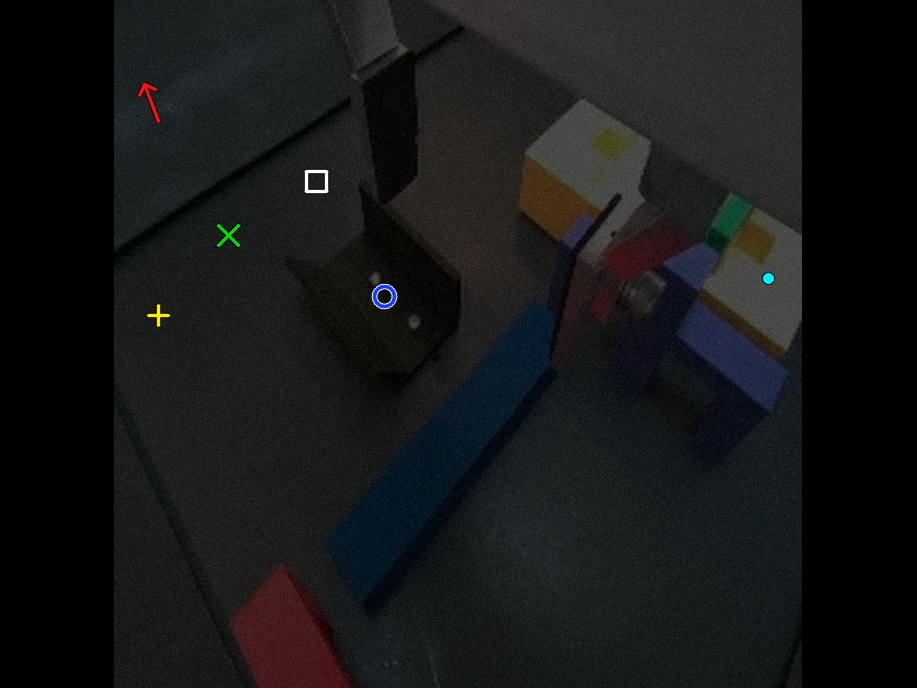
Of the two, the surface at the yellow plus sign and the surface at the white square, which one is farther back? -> The surface at the white square
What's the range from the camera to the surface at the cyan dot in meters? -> 0.310 meters
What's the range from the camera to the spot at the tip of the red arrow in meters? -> 0.396 meters
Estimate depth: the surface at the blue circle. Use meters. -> 0.363 meters
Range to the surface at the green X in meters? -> 0.403 meters
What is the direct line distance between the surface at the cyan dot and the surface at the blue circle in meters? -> 0.299 meters
